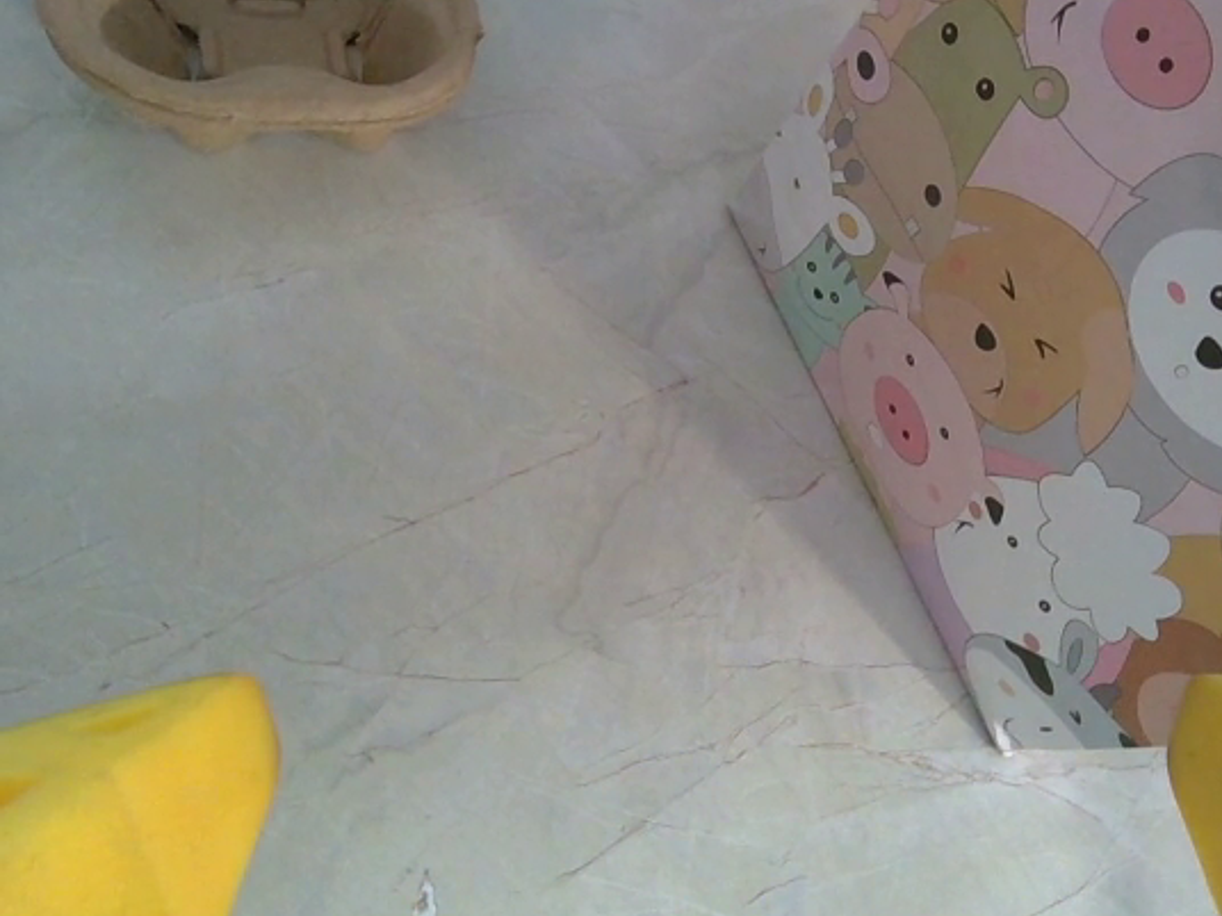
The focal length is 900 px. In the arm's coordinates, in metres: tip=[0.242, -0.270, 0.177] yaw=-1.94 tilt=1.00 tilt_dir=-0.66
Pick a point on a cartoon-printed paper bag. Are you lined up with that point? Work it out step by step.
Cartoon-printed paper bag: pixel (1102, 219)
Spot straight below the gripper: (464, 801)
Offset right in the picture ≈ 0.101 m
Offset up in the picture ≈ 0.113 m
Picture right, in the arm's axes = (cos(yaw), sin(yaw)) = (cos(-1.94), sin(-1.94)) = (-0.361, -0.933)
Picture up, in the arm's axes = (-sin(yaw), cos(yaw)) = (0.933, -0.361)
Move = offset right × picture right + offset up × picture up = 0.101 × (-0.361, -0.933) + 0.113 × (0.933, -0.361) = (0.069, -0.135) m
Goal = tip + move = (0.242, -0.270) + (0.069, -0.135) = (0.311, -0.405) m
Distance to move = √(0.069² + (-0.135)²) = 0.152 m
Lined up (within 0.02 m)? 0.152 ≥ 0.02, so no
